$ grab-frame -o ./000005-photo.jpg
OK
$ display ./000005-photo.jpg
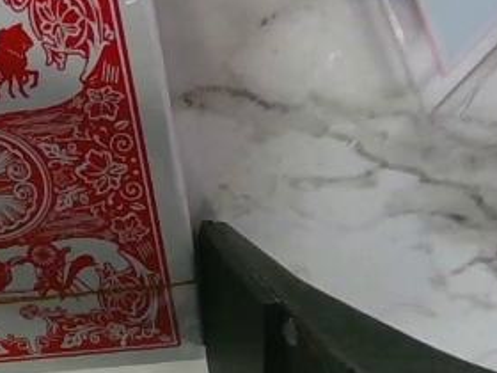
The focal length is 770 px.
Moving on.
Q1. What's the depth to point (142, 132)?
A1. 11.8 centimetres

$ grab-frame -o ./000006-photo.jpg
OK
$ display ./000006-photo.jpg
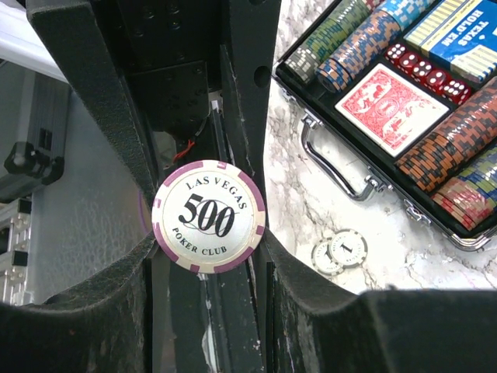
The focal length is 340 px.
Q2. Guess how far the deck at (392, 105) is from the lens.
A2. 35.2 centimetres

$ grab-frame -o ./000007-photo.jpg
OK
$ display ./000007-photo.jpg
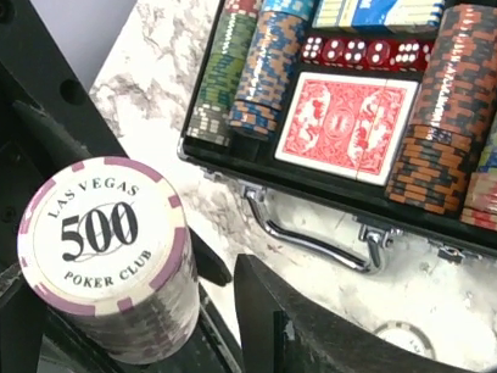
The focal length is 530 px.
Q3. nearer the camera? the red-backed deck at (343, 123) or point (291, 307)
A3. point (291, 307)

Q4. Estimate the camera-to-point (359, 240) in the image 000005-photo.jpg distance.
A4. 16.0 centimetres

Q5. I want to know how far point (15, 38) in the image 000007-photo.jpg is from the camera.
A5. 15.6 centimetres

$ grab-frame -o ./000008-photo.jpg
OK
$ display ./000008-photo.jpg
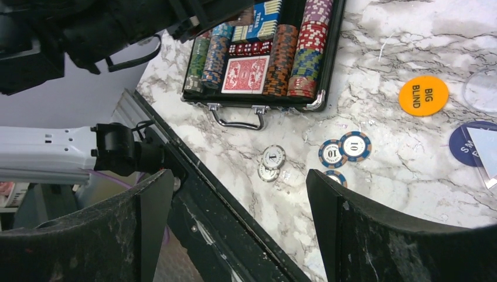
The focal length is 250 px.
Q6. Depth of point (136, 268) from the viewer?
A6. 10.0 centimetres

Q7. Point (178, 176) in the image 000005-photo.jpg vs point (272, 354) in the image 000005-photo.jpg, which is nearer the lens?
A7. point (272, 354) in the image 000005-photo.jpg

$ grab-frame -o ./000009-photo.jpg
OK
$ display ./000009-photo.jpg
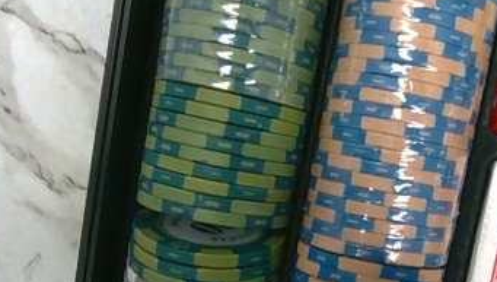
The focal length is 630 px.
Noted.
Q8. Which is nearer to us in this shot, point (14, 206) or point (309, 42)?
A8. point (309, 42)

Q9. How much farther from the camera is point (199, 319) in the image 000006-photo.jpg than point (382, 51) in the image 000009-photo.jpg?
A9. 27.3 centimetres

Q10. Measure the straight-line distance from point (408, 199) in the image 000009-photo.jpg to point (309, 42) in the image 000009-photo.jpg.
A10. 4.6 centimetres

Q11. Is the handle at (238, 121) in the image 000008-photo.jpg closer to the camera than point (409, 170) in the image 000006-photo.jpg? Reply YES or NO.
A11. NO

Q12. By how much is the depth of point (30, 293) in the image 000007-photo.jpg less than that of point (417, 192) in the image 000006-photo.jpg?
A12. 18.4 centimetres

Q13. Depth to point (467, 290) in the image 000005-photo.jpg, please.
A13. 17.1 centimetres

